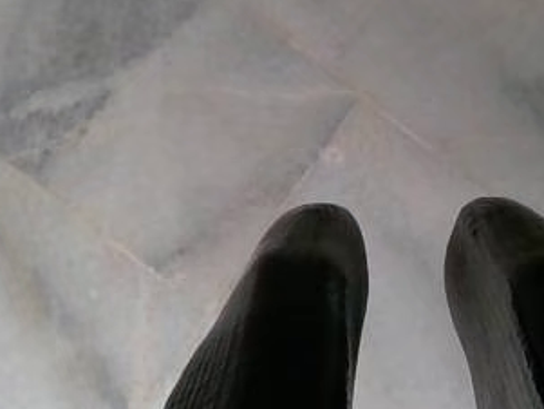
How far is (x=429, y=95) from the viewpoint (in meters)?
0.685

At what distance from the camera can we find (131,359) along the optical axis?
0.744 m

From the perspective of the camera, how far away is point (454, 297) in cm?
10.8

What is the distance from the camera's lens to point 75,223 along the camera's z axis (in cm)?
76.6

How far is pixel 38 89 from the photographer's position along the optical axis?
785 mm

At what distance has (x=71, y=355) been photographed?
760 millimetres

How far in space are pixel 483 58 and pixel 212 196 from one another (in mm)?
294

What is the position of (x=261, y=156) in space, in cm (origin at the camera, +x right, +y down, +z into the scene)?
(-1.0, -4.7, 72.2)

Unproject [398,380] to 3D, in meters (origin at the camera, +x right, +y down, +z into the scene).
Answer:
(0.118, 0.164, 0.679)

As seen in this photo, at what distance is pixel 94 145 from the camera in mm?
765

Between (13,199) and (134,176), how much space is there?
0.133 meters

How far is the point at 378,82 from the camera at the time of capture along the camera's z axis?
2.288 ft

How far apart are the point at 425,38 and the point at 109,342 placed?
430 mm

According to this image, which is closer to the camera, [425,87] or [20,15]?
[425,87]

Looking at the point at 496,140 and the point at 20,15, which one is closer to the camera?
the point at 496,140

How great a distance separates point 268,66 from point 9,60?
11.04 inches

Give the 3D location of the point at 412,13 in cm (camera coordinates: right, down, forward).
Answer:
(13.6, -18.4, 69.2)

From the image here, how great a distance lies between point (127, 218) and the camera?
75.2cm

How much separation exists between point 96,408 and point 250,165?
283 millimetres

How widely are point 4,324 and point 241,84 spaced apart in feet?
1.124
